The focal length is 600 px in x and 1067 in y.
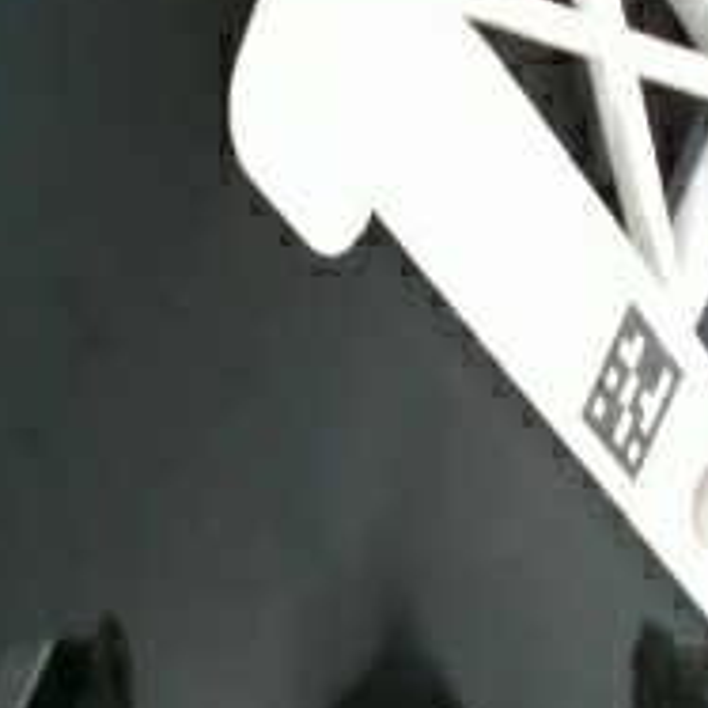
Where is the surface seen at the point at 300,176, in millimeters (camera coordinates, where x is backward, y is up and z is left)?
(-136, 23, 12)

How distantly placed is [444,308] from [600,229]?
4.3 cm

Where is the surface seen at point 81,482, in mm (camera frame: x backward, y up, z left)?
(-159, -19, 73)

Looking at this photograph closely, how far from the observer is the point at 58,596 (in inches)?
6.43

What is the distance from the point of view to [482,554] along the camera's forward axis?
0.184 m

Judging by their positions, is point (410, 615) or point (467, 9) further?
point (410, 615)

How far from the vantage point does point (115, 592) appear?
0.166 meters

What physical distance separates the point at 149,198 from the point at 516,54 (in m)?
0.098

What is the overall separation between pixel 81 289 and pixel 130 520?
0.038 m

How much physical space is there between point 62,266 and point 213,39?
5.0 cm

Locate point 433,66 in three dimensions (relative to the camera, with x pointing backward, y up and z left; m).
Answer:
(-0.133, 0.036, -0.018)

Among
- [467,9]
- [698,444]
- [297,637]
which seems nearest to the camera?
[467,9]

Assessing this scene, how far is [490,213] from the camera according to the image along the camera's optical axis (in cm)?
13.6

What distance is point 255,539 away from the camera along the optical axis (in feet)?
0.560

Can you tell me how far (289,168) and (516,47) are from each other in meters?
0.067

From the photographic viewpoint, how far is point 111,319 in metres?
0.154

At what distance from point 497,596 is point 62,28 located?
15.0 cm

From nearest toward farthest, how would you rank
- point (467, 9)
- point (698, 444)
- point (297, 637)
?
point (467, 9) < point (698, 444) < point (297, 637)

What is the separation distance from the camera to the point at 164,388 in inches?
6.27

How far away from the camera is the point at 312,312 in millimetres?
163

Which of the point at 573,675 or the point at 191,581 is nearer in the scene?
the point at 191,581

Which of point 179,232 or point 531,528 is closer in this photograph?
point 179,232

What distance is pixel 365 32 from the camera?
13.2 centimetres
